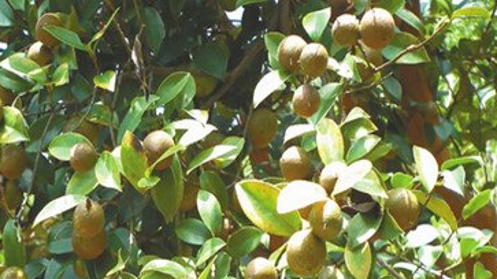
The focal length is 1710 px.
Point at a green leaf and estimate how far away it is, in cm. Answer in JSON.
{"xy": [266, 208], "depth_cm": 118.1}
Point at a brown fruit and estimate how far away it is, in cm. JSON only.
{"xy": [306, 253], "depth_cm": 113.6}
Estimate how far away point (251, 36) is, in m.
1.554
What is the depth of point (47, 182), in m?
1.430
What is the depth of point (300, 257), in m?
1.137
